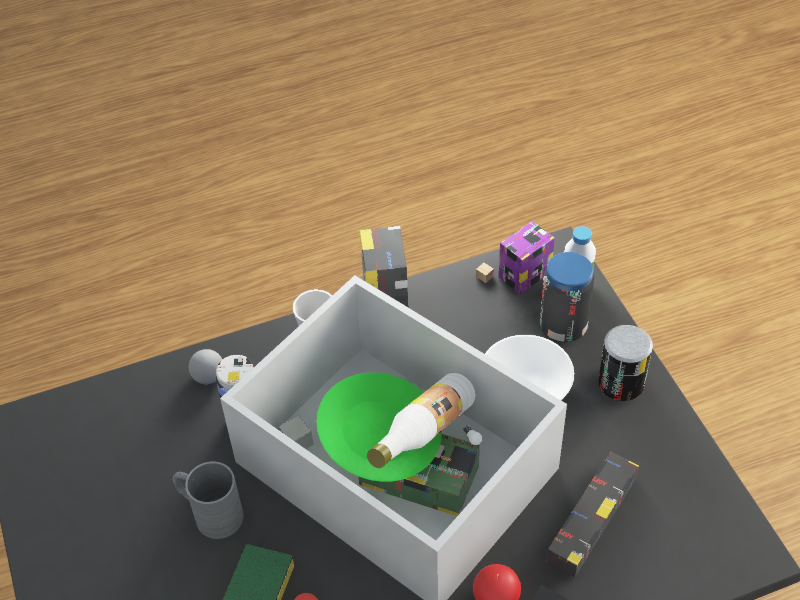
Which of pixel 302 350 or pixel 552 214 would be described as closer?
pixel 302 350

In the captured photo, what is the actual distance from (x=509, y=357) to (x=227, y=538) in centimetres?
53.9

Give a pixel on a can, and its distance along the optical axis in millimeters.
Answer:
(625, 362), 1885 millimeters

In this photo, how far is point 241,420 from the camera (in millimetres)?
1784

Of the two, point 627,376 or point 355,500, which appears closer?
point 355,500

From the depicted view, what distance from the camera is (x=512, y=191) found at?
128.72 inches

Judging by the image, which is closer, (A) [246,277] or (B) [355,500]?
(B) [355,500]

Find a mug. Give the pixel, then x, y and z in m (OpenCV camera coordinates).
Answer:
[210, 489], at (-0.284, 0.284, 1.846)

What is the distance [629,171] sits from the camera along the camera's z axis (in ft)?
10.844

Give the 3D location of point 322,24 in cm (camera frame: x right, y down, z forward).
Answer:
(-23.6, -84.1, 375.5)

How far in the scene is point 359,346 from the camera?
203.7 centimetres

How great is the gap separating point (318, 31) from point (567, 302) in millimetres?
2018

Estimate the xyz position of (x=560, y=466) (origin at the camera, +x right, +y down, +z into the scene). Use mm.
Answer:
(247, 256, 1891)

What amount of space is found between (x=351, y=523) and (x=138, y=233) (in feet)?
5.431

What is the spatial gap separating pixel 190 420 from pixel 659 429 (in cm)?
74.3

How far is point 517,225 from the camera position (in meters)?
3.189

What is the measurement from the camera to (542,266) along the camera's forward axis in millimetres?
2111

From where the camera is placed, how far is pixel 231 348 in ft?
6.755

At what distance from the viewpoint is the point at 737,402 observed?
281.2 cm
